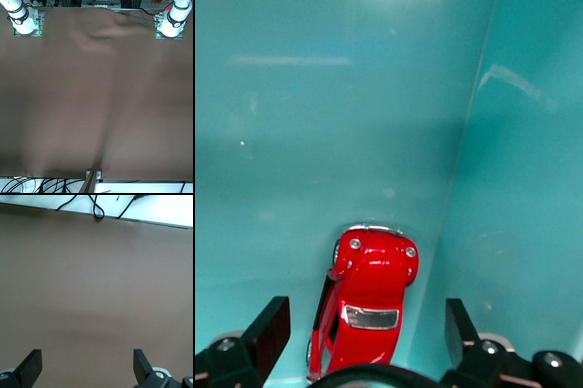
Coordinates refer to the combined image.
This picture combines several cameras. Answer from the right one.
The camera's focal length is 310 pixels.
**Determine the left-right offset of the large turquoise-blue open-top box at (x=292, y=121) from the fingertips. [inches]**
Looks like 1.4 in to the left.

